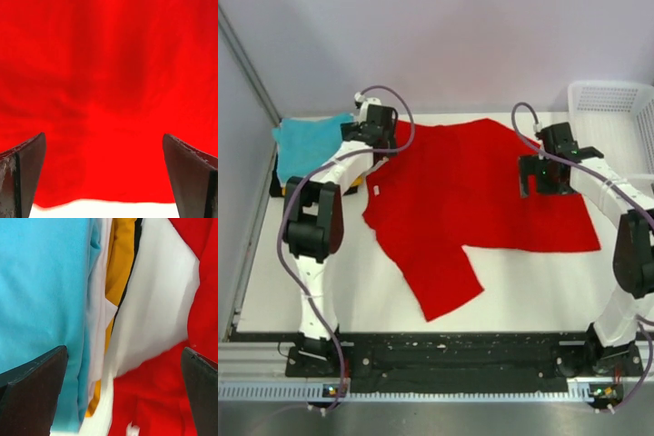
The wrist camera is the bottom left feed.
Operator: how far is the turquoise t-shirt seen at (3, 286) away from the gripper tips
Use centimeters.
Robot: Around 10.4cm
